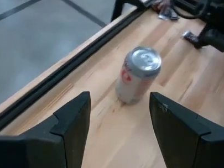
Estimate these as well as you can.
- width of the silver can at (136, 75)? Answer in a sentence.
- Width-wise, the silver can at (136, 75) comes in at 5.9 cm.
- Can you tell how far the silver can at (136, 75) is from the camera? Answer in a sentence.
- From the viewpoint of this photo, the silver can at (136, 75) is 30.3 cm away.
